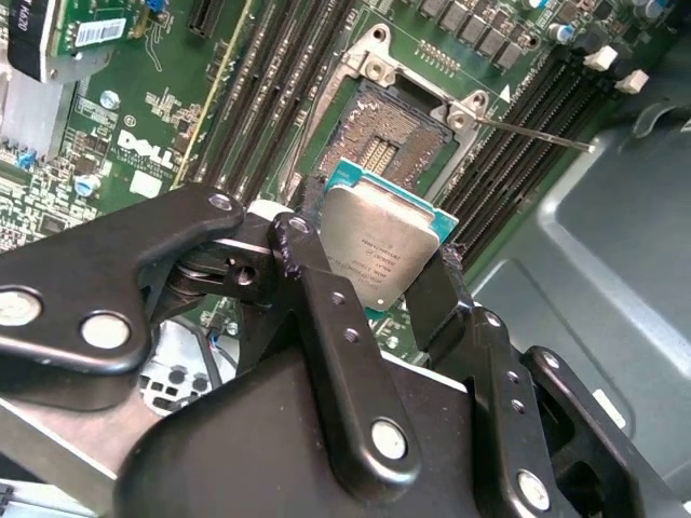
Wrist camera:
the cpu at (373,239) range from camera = 15cm
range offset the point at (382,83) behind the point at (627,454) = 10cm
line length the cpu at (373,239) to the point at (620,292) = 11cm
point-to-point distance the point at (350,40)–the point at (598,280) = 15cm
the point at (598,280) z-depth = 18cm
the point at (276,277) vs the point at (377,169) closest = the point at (276,277)
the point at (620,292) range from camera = 17cm
